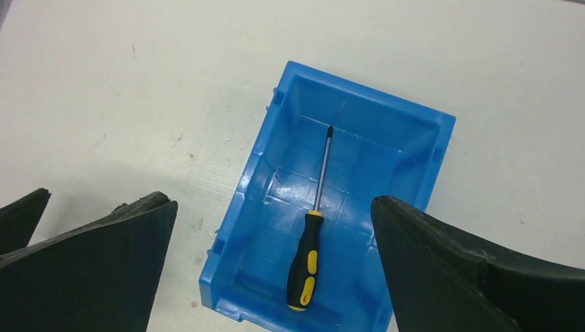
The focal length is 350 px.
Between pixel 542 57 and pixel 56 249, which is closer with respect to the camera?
pixel 56 249

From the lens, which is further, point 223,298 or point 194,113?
point 194,113

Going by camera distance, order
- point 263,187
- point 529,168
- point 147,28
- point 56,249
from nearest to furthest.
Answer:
point 56,249 → point 263,187 → point 529,168 → point 147,28

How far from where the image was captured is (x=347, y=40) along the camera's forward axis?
418 millimetres

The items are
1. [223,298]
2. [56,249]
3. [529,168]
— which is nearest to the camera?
[56,249]

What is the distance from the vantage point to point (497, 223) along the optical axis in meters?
0.386

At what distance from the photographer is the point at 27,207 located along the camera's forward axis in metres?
0.334

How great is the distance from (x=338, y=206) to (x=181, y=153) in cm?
19.4

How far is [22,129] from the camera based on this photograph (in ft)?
1.358

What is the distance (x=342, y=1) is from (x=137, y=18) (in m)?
0.263

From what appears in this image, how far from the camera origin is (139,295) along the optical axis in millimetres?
113

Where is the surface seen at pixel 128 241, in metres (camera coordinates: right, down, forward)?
(-0.050, 0.023, 0.103)

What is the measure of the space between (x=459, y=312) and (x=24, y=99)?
20.57 inches

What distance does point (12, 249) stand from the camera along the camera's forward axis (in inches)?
12.70

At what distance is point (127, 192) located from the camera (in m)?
0.401

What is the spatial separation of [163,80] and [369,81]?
252mm

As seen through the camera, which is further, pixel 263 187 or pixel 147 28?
pixel 147 28

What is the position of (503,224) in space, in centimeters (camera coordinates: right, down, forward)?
(23.1, 6.4, 38.5)

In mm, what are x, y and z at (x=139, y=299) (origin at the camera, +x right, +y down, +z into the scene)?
(-51, 45, 114)

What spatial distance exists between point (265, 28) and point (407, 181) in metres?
0.253

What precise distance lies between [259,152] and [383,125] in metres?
0.129

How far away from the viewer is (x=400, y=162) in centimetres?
38.0

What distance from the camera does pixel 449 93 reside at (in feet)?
1.332
